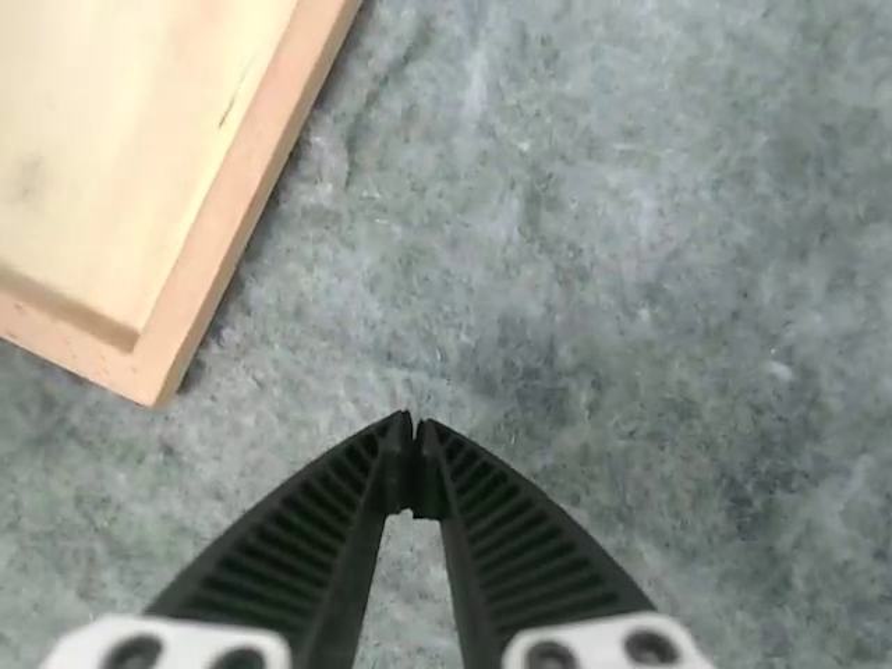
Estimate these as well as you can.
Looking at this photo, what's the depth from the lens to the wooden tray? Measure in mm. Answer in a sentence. Along the camera's viewing axis, the wooden tray is 150 mm out.
